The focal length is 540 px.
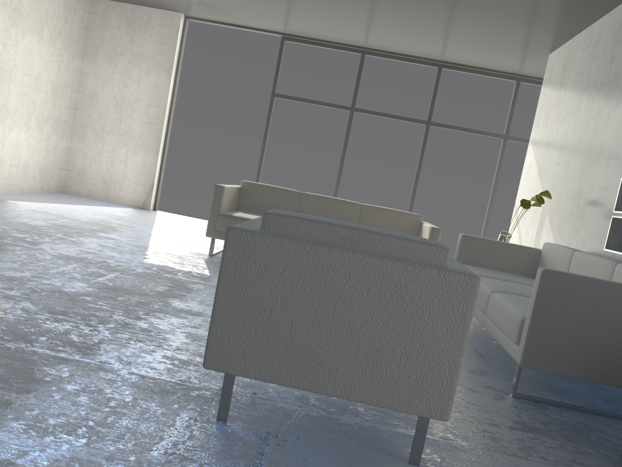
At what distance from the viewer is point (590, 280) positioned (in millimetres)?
2267

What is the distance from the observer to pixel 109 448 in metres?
1.38

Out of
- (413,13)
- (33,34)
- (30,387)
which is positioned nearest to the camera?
(30,387)

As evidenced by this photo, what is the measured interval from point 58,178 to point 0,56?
71.3 inches

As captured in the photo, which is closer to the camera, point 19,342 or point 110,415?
point 110,415

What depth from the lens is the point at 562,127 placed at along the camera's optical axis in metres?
4.76

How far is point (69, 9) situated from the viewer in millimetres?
6382

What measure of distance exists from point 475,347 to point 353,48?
464 centimetres

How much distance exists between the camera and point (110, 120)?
22.6 feet

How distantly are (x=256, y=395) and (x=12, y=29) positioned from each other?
209 inches

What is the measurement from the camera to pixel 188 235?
540cm

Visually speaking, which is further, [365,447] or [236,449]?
[365,447]

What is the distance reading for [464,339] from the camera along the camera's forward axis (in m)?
1.54

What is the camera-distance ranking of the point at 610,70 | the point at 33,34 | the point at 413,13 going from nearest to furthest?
the point at 610,70 → the point at 413,13 → the point at 33,34

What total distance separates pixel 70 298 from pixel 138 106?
4.77m

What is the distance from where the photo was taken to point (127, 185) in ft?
22.7

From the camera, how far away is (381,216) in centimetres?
490

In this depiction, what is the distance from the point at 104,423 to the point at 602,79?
418cm

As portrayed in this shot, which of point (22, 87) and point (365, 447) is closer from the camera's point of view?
point (365, 447)

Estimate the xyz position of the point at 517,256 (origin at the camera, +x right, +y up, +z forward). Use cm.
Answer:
(155, -17, 404)

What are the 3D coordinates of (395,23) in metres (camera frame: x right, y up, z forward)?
(0.86, 2.14, 5.50)

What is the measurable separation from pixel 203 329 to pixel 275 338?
1.00m

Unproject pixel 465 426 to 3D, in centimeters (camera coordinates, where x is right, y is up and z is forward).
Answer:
(56, -70, 196)
